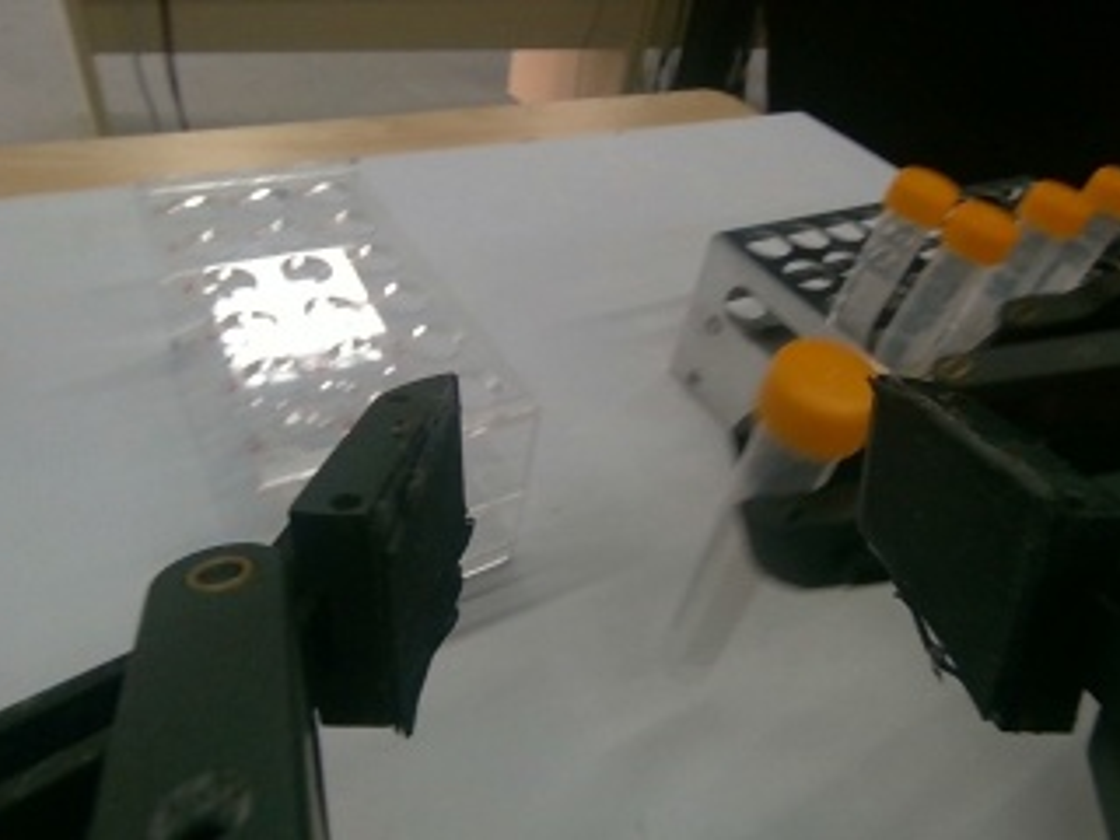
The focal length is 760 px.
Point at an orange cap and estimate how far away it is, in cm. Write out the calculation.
Location: (817, 379)
Edges: (813, 341), (813, 460)
Span in pixels = 460 - 341 = 119 px
Physical span ≈ 2.1 cm
Depth = focal length * physical span / span in pixels = 760 * 2.1 / 119 = 13.4 cm
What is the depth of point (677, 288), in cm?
41.0
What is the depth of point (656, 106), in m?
0.65
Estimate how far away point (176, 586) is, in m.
0.07
